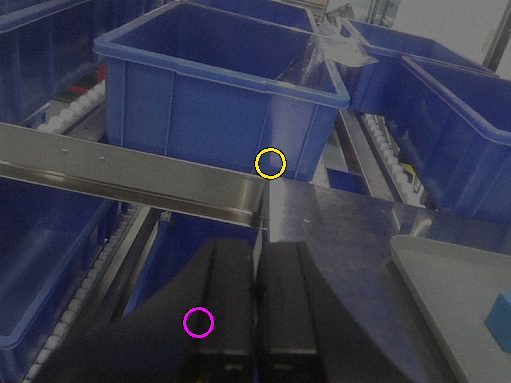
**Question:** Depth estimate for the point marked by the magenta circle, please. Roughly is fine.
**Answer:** It's roughly 0.07 meters from the lens.

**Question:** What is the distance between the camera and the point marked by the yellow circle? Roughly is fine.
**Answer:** I'd say 0.60 meters.

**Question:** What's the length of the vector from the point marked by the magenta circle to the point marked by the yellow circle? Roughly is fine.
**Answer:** That's roughly 0.53 meters.

